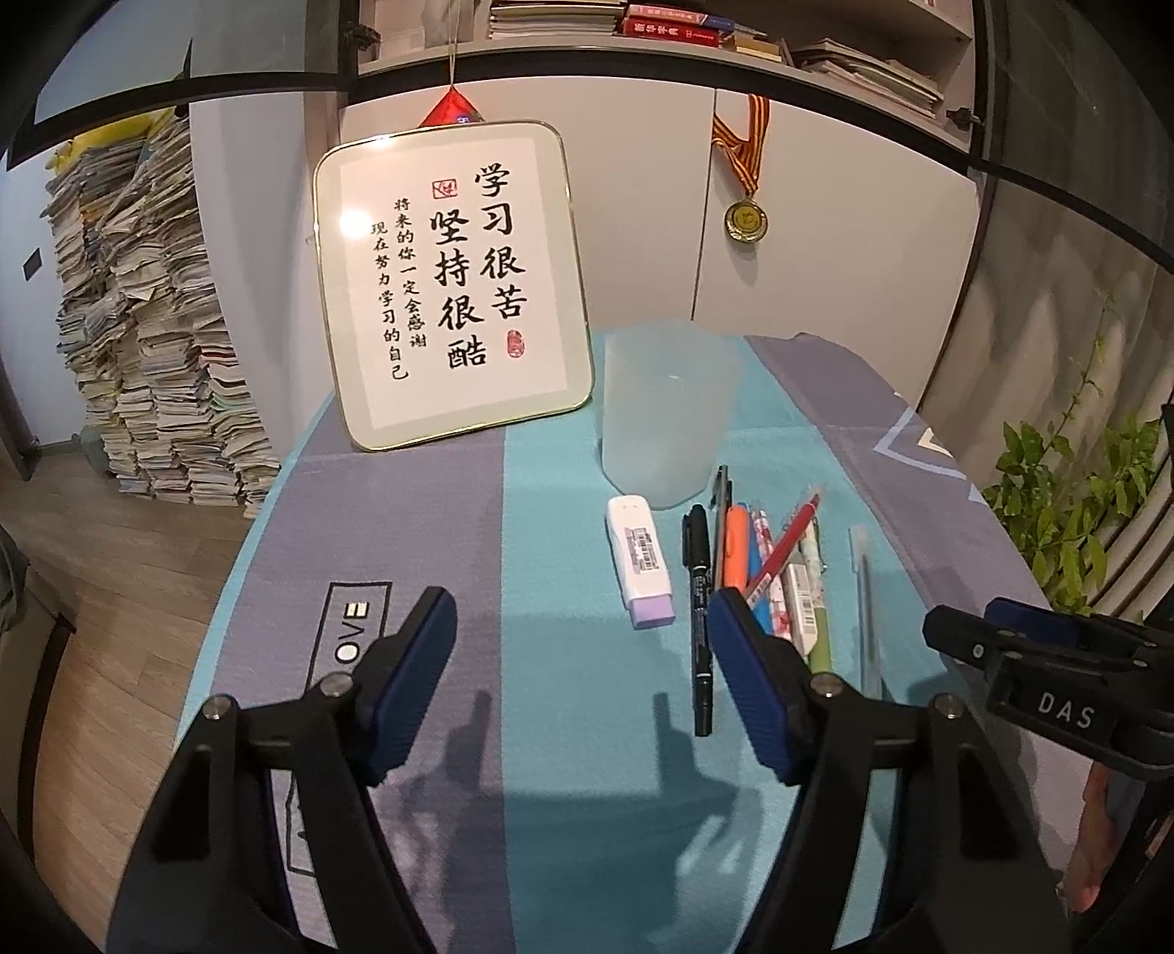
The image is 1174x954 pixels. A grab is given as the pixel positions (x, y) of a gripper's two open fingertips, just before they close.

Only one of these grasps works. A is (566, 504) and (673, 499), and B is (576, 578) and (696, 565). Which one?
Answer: B

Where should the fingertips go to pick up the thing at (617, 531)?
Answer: [[594, 569], [677, 558]]

